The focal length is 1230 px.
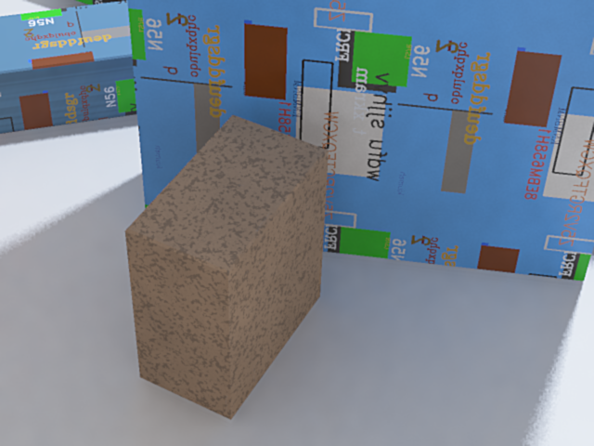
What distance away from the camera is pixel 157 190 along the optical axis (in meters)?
0.511

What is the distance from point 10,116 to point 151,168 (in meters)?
0.101

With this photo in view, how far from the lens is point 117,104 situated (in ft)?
1.897

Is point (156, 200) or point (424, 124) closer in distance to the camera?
point (156, 200)

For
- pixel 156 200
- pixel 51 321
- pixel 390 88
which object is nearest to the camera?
pixel 156 200

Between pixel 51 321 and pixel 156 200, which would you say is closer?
pixel 156 200

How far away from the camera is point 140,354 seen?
18.17 inches

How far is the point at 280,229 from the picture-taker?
43.3cm

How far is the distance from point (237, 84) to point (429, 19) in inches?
3.11

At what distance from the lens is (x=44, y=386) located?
1.538 feet

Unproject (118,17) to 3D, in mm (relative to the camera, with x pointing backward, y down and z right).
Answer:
(-582, -98, -85)

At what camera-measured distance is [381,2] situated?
432mm

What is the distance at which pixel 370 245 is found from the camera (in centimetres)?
51.7

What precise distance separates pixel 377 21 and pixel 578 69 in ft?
0.244

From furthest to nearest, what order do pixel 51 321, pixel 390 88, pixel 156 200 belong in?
pixel 51 321 > pixel 390 88 > pixel 156 200

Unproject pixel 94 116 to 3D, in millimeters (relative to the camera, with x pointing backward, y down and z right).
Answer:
(-580, -50, -96)

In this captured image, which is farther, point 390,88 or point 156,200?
point 390,88

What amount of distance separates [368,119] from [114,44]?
0.154 m

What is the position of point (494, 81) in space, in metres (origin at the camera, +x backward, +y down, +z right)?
(-0.449, -0.052, 0.072)

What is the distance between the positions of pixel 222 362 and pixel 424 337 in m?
0.094

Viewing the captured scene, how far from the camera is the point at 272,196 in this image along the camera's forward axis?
0.430 m

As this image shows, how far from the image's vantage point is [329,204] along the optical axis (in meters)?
0.503

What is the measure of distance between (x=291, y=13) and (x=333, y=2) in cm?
1.6
